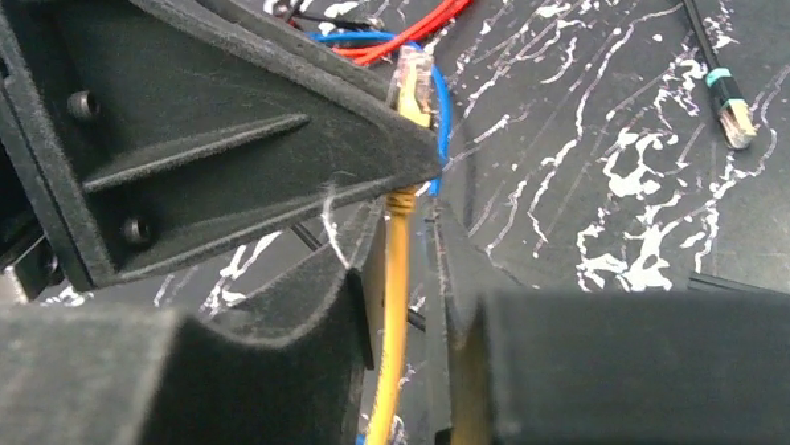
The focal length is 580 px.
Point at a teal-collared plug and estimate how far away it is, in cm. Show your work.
Location: (733, 111)
Edge pixels: (716, 67), (746, 147)
Size in pixels = sqrt((746 - 716)^2 + (147 - 67)^2) = 85 px
True size: about 4.6 cm
Distance from the camera = focal length * true size / size in pixels = 580 * 4.6 / 85 = 31.4 cm
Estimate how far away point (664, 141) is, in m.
0.31
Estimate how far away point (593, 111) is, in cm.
34.0
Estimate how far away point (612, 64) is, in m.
0.35
